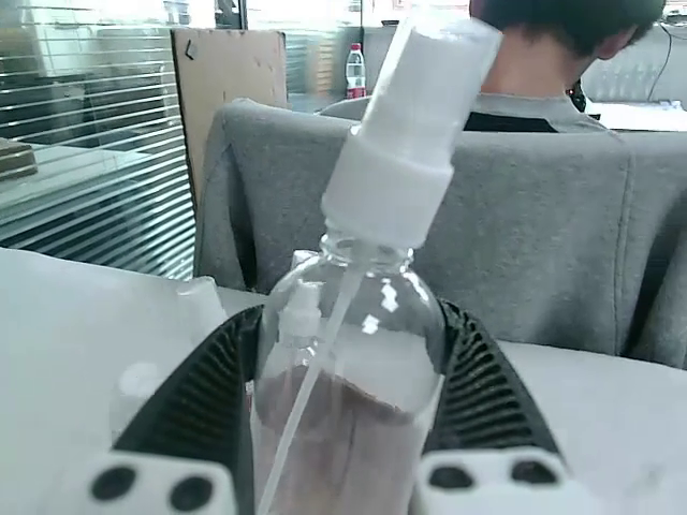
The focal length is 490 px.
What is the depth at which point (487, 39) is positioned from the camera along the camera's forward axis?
0.09 m

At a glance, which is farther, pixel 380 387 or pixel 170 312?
pixel 170 312

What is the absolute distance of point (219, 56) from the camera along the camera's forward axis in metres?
0.86

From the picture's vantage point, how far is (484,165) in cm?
39.3

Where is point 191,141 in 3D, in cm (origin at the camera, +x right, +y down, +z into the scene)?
(-25.5, -19.2, 84.7)

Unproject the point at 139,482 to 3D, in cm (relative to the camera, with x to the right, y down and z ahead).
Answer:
(-2.9, 3.4, 7.1)

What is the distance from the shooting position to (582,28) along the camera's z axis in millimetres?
424

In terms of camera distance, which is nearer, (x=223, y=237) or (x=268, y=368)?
(x=268, y=368)

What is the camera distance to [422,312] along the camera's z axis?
11.8 cm

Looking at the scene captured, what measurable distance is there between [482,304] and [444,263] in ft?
0.16

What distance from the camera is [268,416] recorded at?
0.12 metres

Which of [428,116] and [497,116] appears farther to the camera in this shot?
[497,116]

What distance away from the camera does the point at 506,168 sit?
389mm

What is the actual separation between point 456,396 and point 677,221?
0.39m

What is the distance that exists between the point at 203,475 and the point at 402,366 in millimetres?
55

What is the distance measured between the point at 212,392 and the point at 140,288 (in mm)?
505

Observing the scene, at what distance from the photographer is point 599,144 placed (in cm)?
37.5
